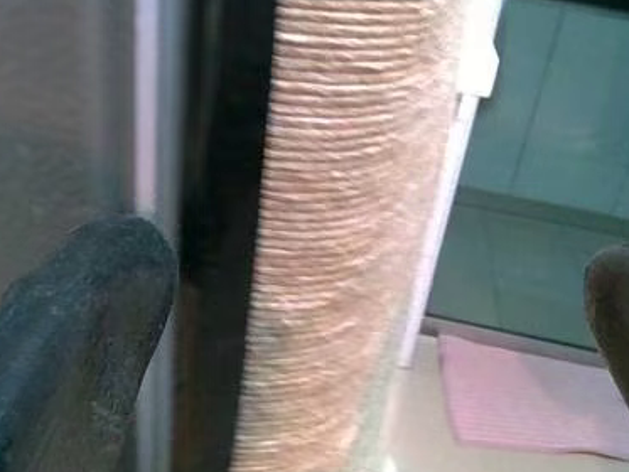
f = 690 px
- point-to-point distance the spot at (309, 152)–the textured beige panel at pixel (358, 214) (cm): 1.5
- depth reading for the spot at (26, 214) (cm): 11.1
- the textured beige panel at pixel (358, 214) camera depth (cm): 11.0
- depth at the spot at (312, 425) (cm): 13.3
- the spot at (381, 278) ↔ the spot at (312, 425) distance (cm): 3.3
